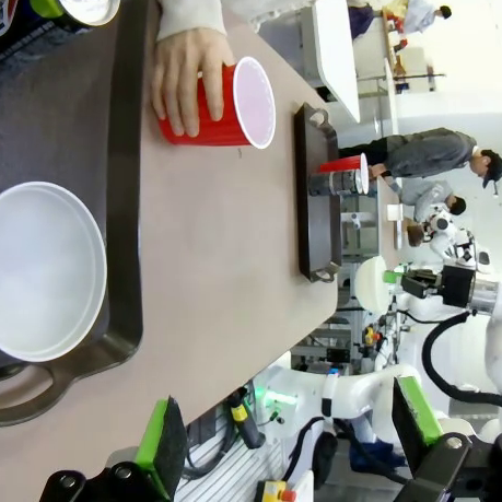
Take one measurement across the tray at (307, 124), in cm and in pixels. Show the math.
True size ≈ 41.6 cm
Edges: (314, 108), (321, 280)
Size in the image = √((321 − 314)² + (280 − 108)²) = 172 px
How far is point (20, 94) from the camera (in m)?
0.246
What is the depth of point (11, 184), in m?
0.246
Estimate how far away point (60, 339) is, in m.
0.243
